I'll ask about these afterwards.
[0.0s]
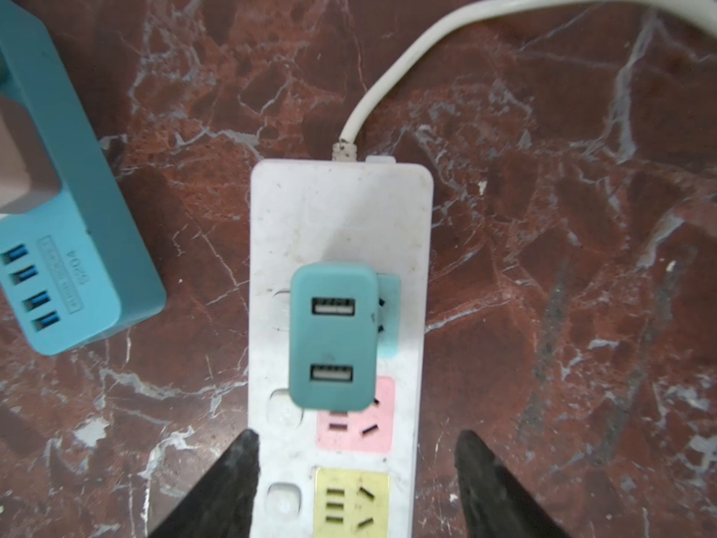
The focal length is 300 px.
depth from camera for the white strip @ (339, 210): 129 mm
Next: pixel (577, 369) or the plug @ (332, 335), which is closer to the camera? The plug @ (332, 335)
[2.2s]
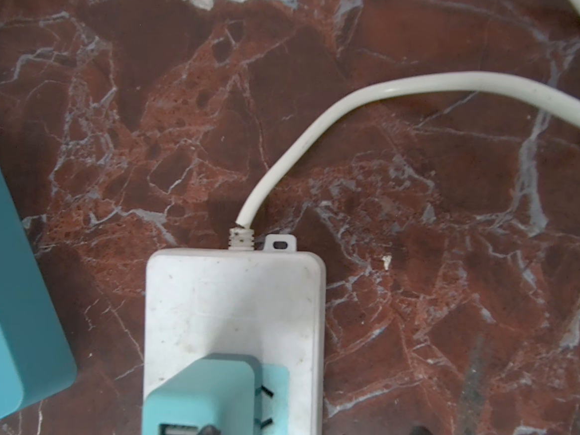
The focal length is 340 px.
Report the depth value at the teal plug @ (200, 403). 97 mm
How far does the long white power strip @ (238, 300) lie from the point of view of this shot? 144 mm
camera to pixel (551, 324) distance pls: 147 mm
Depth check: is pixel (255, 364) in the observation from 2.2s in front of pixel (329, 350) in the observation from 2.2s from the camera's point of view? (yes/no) Yes
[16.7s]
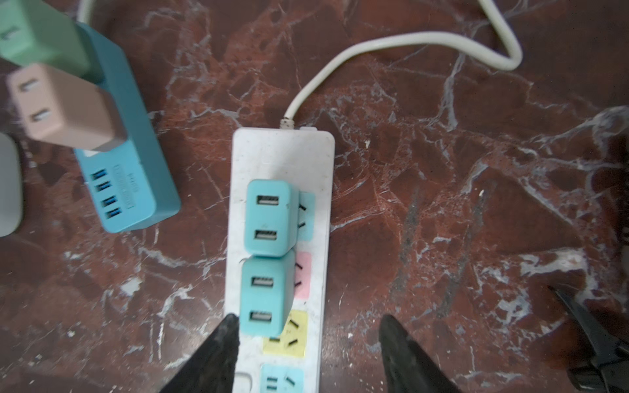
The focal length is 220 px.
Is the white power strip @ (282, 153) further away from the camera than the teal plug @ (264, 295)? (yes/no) Yes
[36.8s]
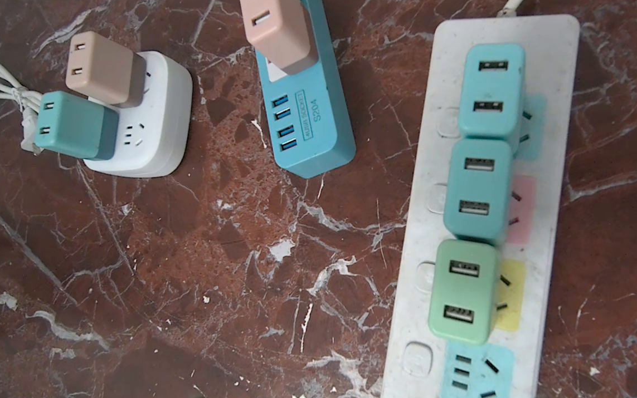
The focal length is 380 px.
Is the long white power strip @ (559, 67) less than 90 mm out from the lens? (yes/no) No
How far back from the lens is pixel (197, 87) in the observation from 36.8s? 356 mm
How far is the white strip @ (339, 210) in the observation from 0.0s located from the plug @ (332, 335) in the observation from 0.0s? 59 mm
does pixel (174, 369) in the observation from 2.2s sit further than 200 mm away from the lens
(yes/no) No
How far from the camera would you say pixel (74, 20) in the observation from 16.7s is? 212 mm
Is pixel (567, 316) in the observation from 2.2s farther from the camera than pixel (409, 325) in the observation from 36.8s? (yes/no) No
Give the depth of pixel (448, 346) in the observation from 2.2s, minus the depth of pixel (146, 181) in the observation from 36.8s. -215 mm
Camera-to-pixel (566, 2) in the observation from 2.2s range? 159 mm
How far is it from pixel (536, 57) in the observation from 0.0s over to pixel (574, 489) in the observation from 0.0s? 213 mm
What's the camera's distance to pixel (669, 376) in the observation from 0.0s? 161 mm
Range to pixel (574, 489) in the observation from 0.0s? 167 mm
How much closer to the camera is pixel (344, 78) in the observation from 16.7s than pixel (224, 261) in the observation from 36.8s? 120 mm
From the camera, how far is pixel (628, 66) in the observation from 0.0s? 151 mm
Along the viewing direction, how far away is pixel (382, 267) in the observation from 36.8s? 251 mm
